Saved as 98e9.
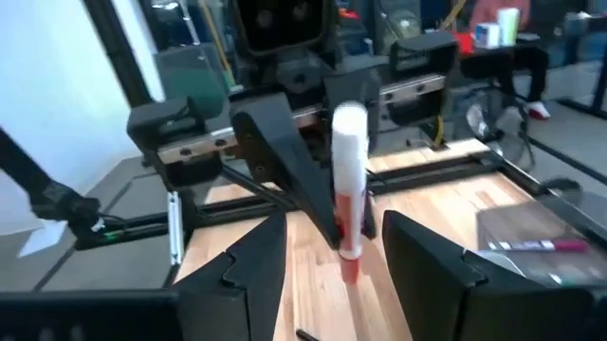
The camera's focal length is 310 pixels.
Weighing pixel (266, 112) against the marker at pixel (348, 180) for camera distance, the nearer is the marker at pixel (348, 180).
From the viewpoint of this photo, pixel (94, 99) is 3.1 m away.
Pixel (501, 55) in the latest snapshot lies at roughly 2.3 m from the camera.
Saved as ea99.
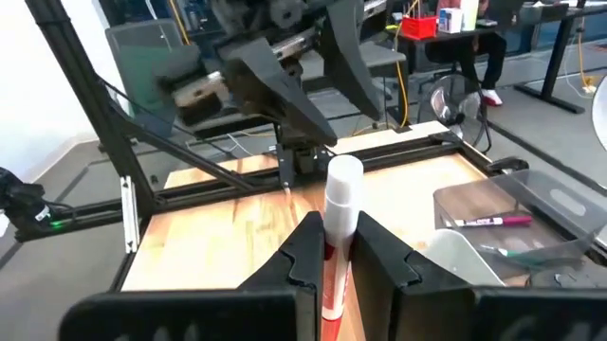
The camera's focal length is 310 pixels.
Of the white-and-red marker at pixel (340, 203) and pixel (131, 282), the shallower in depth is the white-and-red marker at pixel (340, 203).
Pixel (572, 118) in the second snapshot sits 2.5 m from the camera.
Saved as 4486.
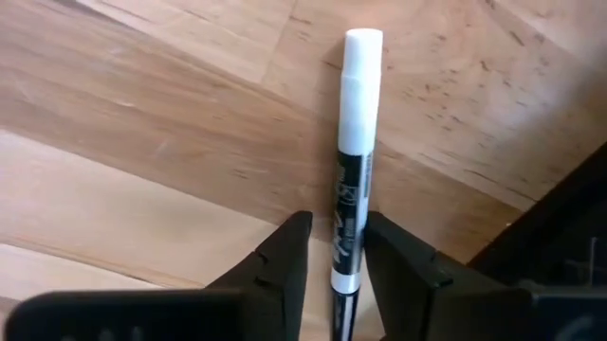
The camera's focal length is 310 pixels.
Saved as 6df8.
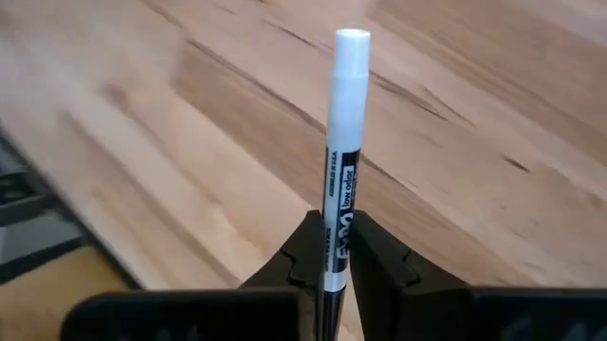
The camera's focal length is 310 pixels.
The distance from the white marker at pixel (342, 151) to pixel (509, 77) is 0.1 m.
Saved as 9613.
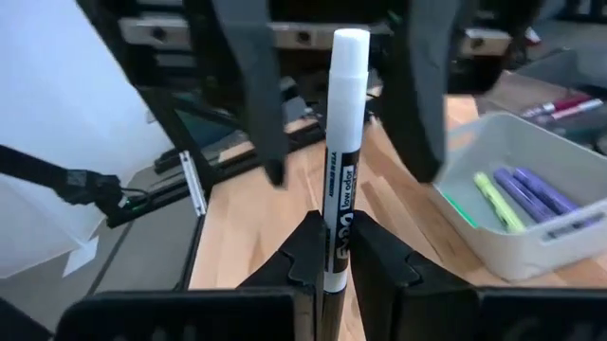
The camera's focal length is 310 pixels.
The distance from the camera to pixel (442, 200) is 0.4 m.
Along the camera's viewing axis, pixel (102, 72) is 3.0 m out.
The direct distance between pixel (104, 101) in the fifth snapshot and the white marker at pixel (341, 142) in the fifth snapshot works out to 3.7 m.
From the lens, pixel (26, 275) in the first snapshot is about 2.1 m away.
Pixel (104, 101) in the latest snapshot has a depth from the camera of 3.1 m.
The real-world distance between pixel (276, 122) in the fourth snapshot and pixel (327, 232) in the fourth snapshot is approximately 0.1 m.
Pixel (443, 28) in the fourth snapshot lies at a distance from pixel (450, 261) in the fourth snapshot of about 0.1 m.
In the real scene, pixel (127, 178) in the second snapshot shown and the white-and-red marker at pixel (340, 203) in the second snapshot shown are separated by 0.7 m, point to point.
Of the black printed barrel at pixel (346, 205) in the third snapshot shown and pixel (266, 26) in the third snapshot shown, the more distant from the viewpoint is the black printed barrel at pixel (346, 205) in the third snapshot shown.
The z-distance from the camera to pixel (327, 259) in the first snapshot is 0.6 m.
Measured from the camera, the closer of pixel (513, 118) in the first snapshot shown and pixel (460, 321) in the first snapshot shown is pixel (460, 321) in the first snapshot shown.
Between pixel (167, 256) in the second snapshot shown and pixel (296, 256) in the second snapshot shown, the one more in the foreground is pixel (296, 256) in the second snapshot shown.
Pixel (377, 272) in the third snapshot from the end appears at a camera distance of 0.1 m.
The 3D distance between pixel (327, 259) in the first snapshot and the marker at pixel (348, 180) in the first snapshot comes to 0.5 m.
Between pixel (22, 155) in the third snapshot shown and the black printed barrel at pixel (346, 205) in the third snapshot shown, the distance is 0.1 m.
